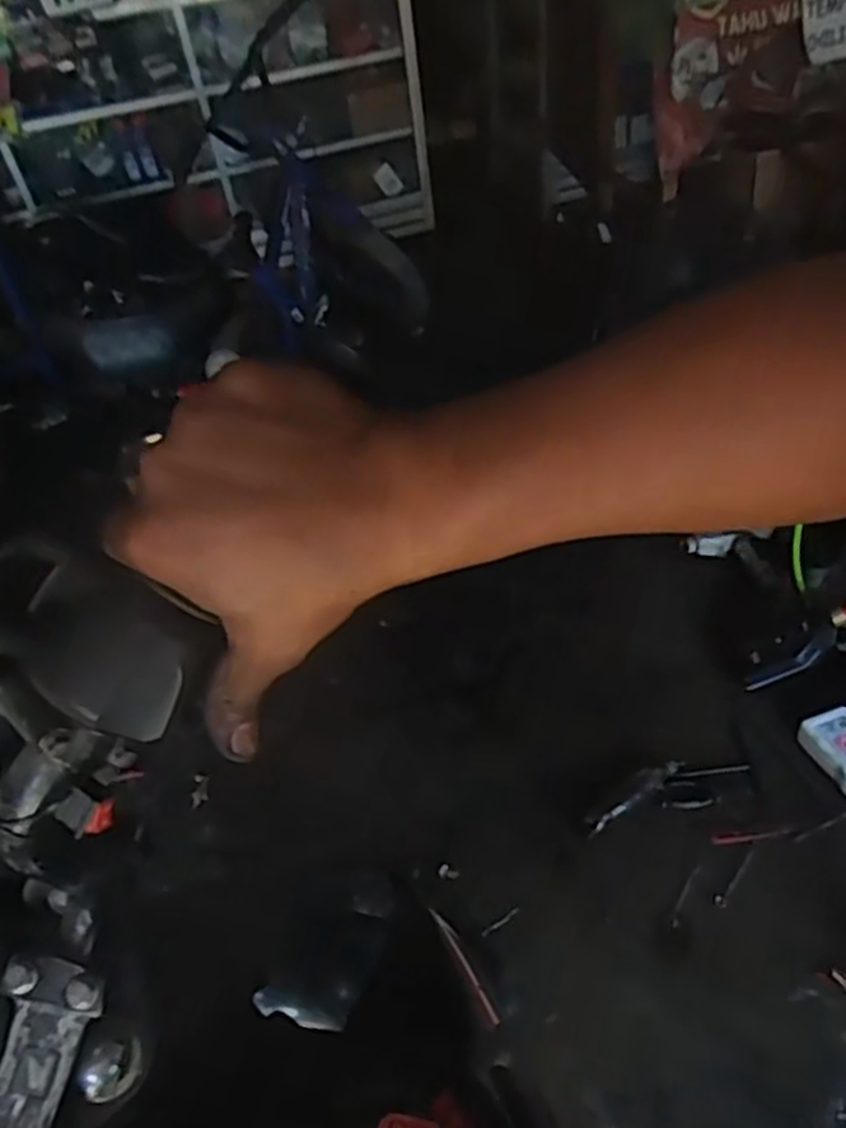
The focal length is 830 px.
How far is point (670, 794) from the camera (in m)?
1.44
